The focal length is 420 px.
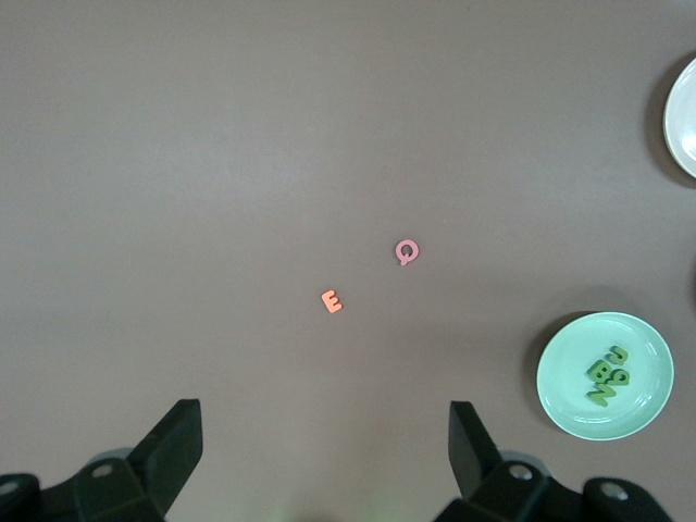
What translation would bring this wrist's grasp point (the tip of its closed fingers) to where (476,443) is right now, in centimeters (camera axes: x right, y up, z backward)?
(4.6, 1.1, 4.4)

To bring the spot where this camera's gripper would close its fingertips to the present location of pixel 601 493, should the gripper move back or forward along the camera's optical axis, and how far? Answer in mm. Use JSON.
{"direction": "back", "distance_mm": 69}

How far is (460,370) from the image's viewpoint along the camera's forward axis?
2.141ft

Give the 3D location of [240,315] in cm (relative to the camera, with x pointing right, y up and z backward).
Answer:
(-17.2, -7.8, -65.5)

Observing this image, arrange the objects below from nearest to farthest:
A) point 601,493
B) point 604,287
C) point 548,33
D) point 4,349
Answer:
point 601,493, point 548,33, point 604,287, point 4,349

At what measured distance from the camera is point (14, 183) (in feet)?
2.110

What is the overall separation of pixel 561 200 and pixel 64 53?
0.765 metres

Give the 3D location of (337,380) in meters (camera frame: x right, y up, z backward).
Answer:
(-0.022, -0.180, -0.662)

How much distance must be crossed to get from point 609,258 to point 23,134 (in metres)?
0.903

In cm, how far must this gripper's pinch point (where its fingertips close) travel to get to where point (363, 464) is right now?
57.5

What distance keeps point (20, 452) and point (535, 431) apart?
2.766 feet

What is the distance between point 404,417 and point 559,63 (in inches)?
22.55

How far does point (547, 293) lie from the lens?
0.634 m

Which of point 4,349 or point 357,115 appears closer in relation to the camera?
point 357,115

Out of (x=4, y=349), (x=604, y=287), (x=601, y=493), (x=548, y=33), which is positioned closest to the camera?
(x=601, y=493)

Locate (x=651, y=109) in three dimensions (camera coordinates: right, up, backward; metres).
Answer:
(0.430, 0.224, -0.597)

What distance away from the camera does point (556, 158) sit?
0.610 metres

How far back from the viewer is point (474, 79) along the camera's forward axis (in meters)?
0.602

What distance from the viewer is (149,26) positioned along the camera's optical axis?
60.9cm

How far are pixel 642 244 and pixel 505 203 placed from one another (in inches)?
8.39

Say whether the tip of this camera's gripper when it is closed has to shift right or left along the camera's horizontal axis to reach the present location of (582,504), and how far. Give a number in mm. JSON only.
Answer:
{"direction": "right", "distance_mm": 64}

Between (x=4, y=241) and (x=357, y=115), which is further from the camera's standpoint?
(x=4, y=241)

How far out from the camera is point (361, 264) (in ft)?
2.096

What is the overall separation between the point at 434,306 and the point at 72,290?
1.863 ft

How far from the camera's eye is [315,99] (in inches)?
24.12

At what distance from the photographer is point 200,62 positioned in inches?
24.11

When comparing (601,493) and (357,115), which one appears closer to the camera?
(601,493)
